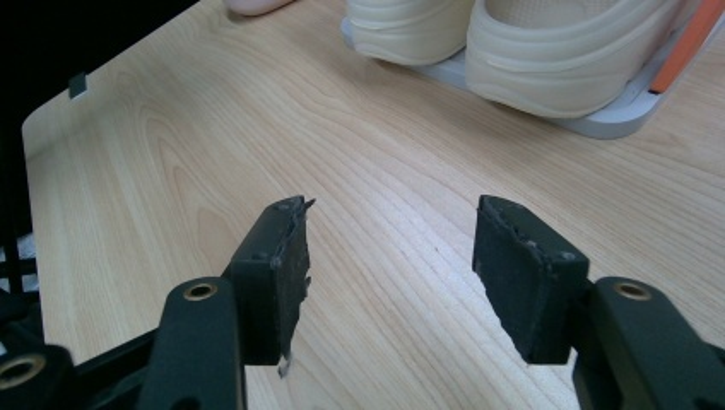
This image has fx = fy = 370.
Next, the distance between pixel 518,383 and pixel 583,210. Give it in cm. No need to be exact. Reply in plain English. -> Best guess: 9 cm.
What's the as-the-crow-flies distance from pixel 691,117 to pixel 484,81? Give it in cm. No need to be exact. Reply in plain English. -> Straight line: 11 cm.
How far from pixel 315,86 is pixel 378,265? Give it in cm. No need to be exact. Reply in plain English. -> My estimate is 17 cm.
